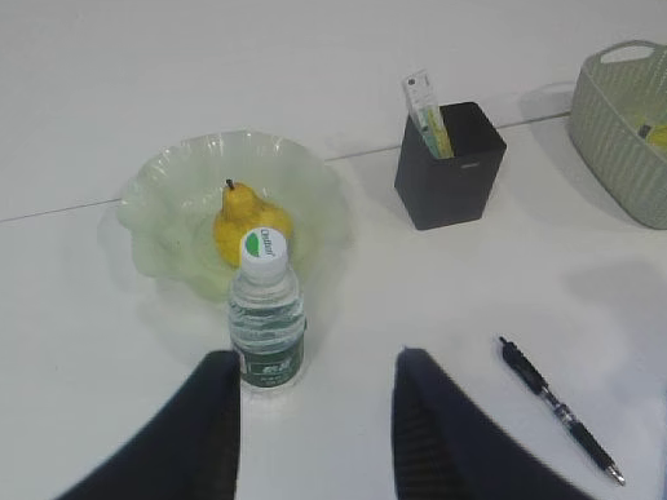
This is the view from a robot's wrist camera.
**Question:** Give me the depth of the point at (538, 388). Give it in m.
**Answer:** 0.550 metres

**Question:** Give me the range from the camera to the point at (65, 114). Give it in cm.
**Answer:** 75.5 centimetres

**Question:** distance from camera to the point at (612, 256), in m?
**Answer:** 0.660 metres

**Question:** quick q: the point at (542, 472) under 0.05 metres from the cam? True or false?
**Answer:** False

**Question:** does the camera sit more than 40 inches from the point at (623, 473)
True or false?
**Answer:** False

